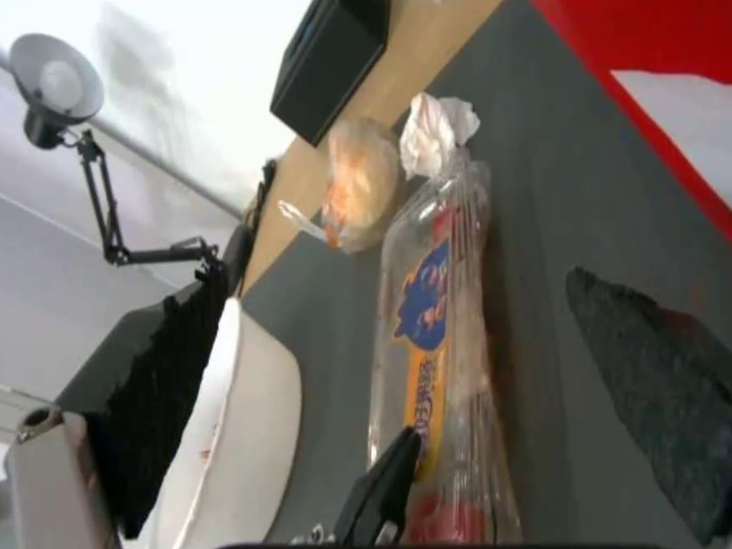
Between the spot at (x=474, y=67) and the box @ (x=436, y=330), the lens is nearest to the box @ (x=436, y=330).
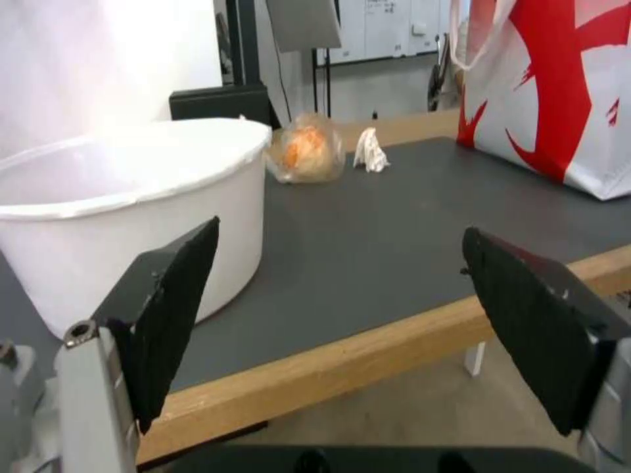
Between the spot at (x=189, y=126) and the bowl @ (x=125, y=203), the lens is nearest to the bowl @ (x=125, y=203).
